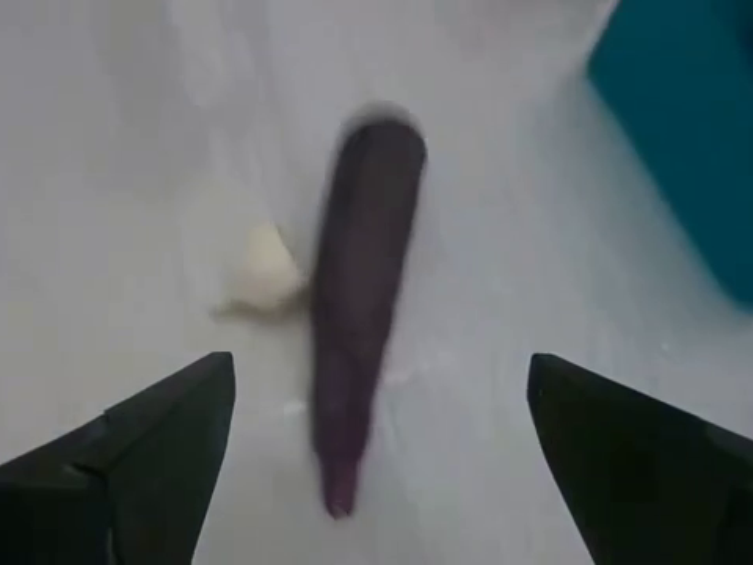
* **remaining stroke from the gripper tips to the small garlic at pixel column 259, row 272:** 0.081m
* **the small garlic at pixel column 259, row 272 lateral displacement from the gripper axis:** left: 0.040m
